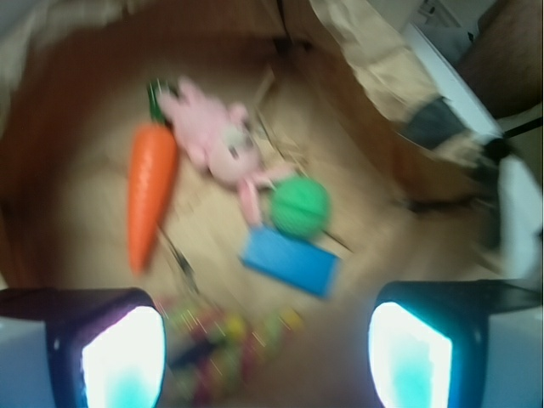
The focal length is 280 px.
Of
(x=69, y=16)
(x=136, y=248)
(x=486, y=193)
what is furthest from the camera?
(x=136, y=248)

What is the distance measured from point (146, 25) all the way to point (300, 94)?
0.118m

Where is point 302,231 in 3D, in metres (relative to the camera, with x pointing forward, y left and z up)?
(0.176, -0.027, -0.015)

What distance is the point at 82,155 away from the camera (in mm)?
204

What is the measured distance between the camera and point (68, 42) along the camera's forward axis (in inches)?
5.60

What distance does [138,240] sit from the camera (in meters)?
0.178

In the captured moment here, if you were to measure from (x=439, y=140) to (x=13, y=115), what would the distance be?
210mm

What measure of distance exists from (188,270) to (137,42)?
15.3cm

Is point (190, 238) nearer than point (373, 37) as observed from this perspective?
No

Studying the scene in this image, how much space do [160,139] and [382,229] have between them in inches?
6.53

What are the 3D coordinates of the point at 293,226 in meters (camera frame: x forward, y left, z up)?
(0.175, -0.022, -0.011)

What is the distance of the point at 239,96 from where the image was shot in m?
0.214

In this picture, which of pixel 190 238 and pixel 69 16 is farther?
pixel 190 238

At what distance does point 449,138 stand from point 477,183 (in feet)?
0.072

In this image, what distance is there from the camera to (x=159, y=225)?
19.0 centimetres

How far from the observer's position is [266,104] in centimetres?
21.7

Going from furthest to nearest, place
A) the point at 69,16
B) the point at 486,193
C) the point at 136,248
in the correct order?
the point at 136,248 > the point at 69,16 > the point at 486,193

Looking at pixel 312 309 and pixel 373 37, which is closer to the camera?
pixel 373 37

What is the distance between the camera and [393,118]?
119 mm

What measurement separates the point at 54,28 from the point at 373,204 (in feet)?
0.722

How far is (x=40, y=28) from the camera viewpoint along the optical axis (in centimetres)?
12.7

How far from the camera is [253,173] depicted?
18.7cm

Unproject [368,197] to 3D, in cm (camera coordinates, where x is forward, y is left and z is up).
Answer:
(20.2, -8.0, 0.8)
